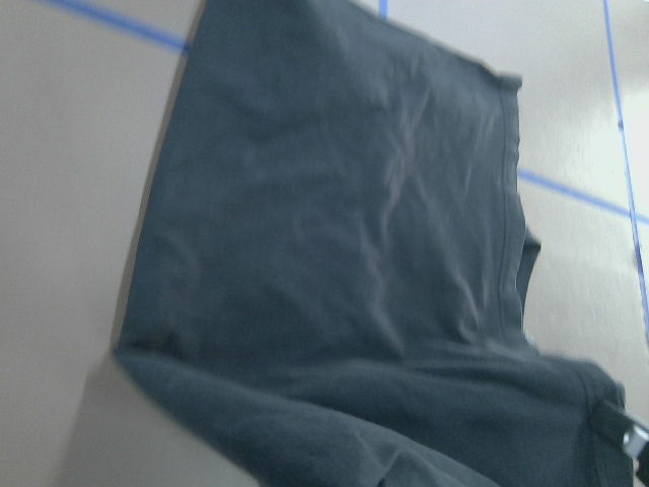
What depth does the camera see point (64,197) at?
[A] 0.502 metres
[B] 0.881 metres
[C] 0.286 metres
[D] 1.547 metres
[C] 0.286 metres
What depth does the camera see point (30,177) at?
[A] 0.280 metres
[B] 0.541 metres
[A] 0.280 metres
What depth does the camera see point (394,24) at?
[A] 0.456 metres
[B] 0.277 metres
[A] 0.456 metres
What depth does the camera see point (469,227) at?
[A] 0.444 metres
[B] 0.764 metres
[A] 0.444 metres
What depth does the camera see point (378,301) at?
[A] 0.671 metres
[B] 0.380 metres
[B] 0.380 metres
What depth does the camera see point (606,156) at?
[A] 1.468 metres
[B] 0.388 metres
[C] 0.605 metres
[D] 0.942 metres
[C] 0.605 metres
